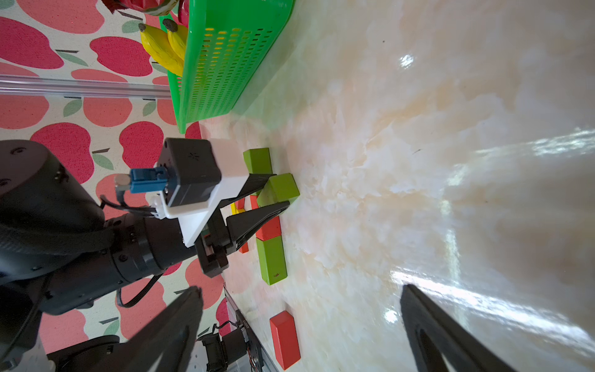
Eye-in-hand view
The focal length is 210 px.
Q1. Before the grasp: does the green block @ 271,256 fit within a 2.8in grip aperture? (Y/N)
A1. Y

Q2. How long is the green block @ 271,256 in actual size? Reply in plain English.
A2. Probably 2.3in.

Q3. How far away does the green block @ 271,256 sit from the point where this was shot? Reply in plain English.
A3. 11.6in.

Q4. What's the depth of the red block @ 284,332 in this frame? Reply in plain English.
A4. 11.9in, roughly.

